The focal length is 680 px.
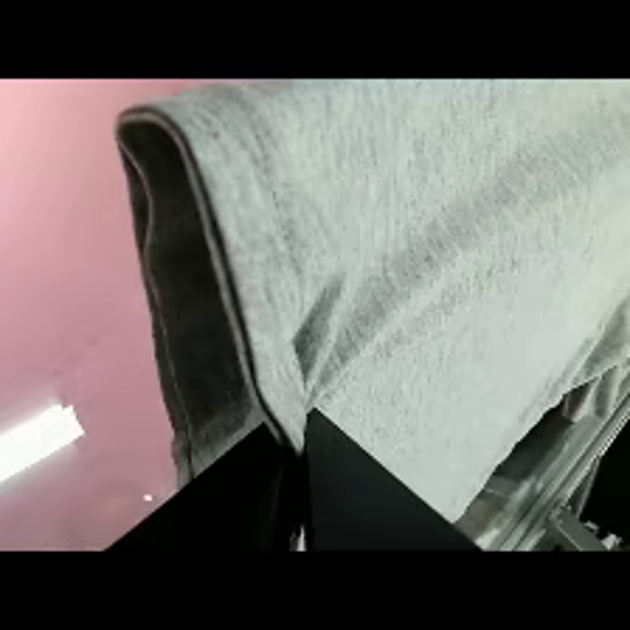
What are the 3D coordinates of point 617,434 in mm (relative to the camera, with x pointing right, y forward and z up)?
(365, 762, -123)

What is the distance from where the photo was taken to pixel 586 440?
0.72 m

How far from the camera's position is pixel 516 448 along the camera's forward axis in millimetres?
597

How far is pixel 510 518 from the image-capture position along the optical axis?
23.35 inches

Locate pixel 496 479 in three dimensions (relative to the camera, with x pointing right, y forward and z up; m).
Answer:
(0.173, 0.575, -0.131)

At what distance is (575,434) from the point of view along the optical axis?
0.66 m

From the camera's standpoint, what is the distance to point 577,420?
2.065 ft

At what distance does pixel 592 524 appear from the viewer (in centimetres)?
81.1

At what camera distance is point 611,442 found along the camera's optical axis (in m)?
0.76

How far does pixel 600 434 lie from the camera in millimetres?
751

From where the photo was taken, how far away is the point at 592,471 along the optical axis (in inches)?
29.29
